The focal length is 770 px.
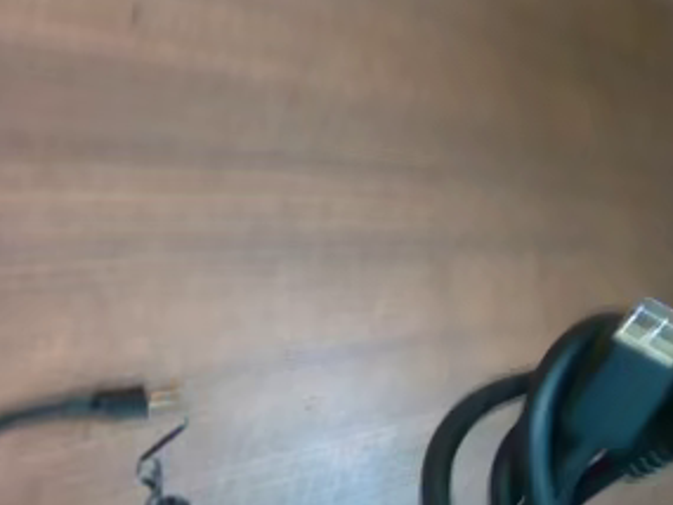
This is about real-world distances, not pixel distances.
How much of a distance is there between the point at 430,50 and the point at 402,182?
4.51 inches

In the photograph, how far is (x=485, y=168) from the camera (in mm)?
517

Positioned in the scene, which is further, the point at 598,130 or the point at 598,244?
the point at 598,130

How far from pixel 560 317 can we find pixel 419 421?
16.6cm

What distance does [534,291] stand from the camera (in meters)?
0.514

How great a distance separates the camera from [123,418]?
31.3 centimetres

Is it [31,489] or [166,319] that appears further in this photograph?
[166,319]

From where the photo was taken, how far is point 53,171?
327 mm

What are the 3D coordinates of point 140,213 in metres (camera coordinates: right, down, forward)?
(-0.083, -0.017, 0.345)

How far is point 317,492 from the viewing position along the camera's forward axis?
14.07 inches

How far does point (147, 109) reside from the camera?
14.35 inches

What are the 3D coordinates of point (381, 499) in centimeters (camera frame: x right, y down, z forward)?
(2.3, 12.3, 38.0)

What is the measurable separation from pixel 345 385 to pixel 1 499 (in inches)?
6.44

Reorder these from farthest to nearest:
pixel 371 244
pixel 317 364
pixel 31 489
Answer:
pixel 371 244, pixel 317 364, pixel 31 489

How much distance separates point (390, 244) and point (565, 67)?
29.9cm

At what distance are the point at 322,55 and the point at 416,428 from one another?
21.8cm

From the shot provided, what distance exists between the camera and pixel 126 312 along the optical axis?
0.327 meters

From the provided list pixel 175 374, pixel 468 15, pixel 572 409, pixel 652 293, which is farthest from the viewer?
pixel 652 293

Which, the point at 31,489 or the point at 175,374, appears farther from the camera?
the point at 175,374

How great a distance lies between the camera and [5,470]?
0.282 metres

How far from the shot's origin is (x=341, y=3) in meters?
0.474

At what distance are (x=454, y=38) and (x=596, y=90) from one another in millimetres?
189

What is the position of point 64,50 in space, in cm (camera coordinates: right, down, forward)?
(-11.5, -8.6, 34.7)
